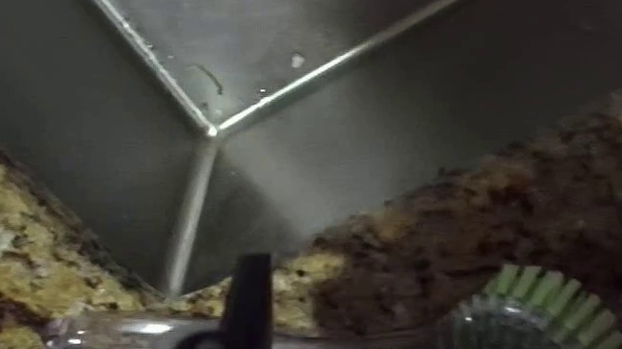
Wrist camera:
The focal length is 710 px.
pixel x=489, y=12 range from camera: 34.2 cm.
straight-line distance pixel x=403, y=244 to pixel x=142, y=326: 10.5 cm.
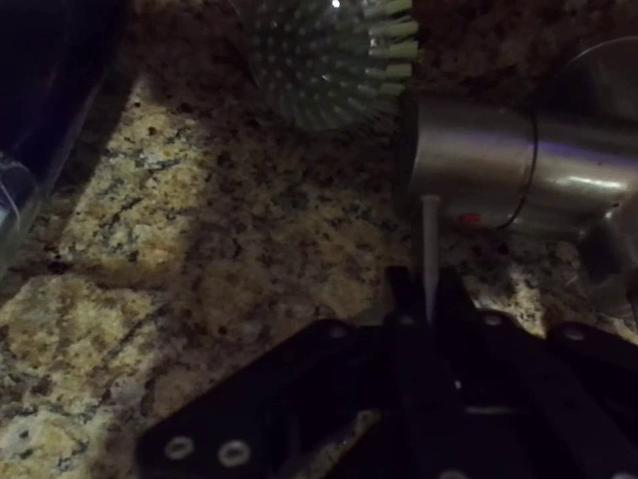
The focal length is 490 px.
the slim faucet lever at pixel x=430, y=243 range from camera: 15.6 cm.
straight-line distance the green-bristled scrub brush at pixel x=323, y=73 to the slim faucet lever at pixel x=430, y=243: 7.5 cm.
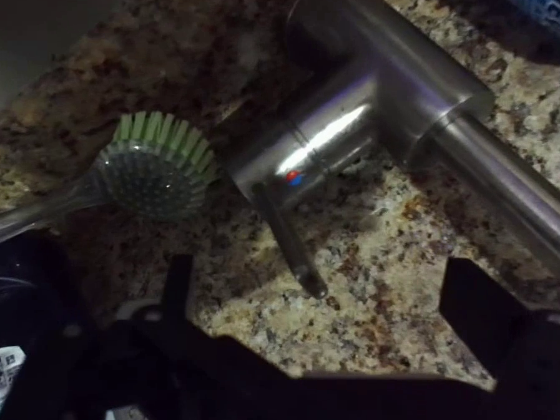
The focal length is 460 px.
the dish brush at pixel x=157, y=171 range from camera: 23.6 cm.
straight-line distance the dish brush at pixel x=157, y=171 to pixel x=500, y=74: 20.1 cm.
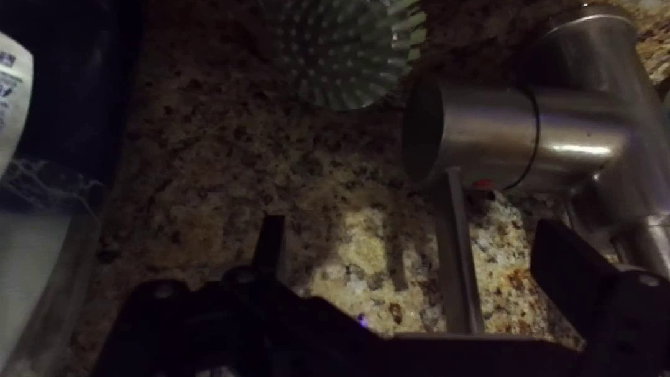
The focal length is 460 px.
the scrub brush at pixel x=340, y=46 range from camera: 18.2 cm.
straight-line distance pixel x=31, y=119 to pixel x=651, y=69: 29.9 cm.
